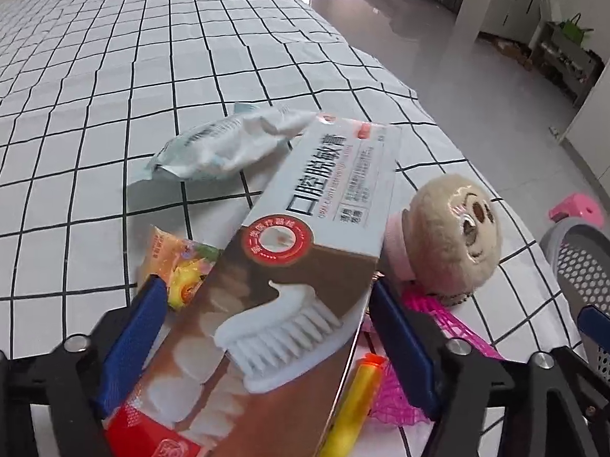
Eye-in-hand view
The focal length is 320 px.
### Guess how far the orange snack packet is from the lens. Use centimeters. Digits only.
14.8

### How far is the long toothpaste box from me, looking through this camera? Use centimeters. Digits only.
8.8

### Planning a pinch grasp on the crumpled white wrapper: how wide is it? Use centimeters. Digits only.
3.3

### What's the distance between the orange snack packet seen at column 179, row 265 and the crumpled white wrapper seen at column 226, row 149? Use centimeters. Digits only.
7.0

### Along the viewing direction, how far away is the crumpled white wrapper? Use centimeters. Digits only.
18.0

